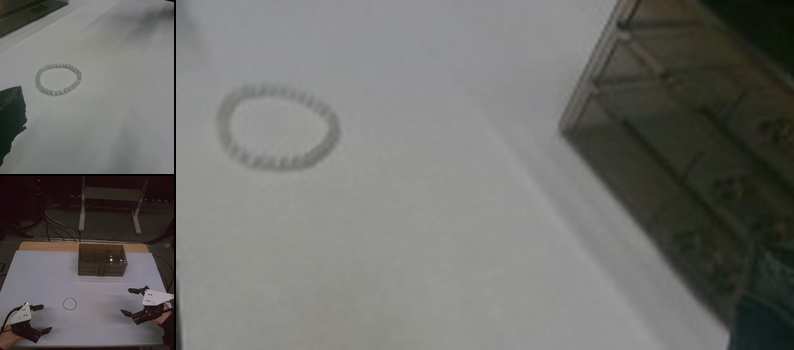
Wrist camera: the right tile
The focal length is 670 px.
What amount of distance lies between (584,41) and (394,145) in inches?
7.69

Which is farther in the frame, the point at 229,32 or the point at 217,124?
the point at 229,32

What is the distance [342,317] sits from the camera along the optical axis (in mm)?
262

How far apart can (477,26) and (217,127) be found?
0.678 feet

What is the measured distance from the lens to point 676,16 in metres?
0.33

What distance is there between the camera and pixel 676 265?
341 millimetres

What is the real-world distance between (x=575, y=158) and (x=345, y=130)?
12.9 cm

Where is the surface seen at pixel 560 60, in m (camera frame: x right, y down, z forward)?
(0.047, -0.075, 0.460)

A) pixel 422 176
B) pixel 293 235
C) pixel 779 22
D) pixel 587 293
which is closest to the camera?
pixel 293 235

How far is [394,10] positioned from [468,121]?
0.12 m

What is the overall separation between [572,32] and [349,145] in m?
0.22

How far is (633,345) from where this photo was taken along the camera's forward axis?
296 millimetres

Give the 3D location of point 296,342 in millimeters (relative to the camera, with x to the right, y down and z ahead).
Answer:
(-73, 65, 247)

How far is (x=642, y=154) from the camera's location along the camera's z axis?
1.153ft

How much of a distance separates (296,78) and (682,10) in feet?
0.65

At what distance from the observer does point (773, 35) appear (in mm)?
421

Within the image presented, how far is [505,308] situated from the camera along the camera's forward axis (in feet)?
0.95

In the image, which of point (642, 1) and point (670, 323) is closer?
point (670, 323)

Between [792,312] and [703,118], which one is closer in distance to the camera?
[792,312]

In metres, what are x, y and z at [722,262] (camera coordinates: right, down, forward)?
(0.106, 0.041, 0.319)

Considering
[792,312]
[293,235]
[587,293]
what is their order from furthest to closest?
[587,293]
[293,235]
[792,312]

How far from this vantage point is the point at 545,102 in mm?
418

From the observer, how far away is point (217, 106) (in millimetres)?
333
